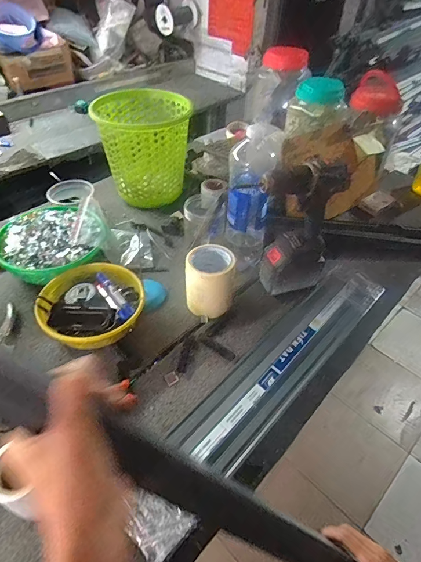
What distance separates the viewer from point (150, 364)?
666mm

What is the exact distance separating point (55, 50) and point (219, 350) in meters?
1.587

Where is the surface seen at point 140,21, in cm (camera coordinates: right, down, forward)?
(-34.1, -125.5, 175.1)

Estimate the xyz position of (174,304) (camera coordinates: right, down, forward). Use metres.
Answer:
(-0.077, 0.050, 0.764)

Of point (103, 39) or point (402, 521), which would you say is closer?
point (402, 521)

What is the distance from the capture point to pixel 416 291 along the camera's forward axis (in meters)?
2.361

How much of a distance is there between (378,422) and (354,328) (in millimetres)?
1192

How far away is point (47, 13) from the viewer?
62.01 inches

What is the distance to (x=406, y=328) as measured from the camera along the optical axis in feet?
6.963

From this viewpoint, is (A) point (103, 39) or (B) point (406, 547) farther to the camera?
(A) point (103, 39)

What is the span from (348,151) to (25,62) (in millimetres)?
1401

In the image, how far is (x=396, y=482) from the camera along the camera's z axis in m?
1.508

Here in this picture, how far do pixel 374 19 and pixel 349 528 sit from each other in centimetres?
220.2

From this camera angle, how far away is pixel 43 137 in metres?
1.513

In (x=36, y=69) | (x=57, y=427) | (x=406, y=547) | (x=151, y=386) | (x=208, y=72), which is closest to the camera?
(x=57, y=427)

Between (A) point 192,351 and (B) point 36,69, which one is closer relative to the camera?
(A) point 192,351

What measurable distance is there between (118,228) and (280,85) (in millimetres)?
669

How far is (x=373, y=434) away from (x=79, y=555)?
171.7 cm

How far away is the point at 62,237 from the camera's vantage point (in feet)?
2.502

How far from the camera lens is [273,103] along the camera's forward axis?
1160 millimetres

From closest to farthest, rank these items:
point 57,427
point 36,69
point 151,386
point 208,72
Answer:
point 57,427
point 151,386
point 36,69
point 208,72

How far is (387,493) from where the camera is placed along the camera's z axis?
4.842 ft

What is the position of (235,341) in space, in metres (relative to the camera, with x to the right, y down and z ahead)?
(0.049, 0.117, 0.699)
